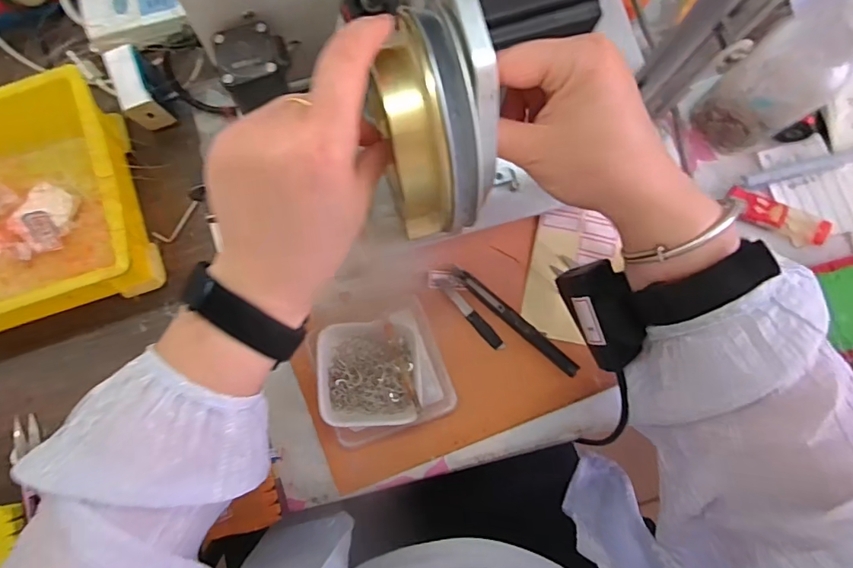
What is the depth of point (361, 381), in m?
0.380
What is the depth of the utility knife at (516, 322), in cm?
41.4
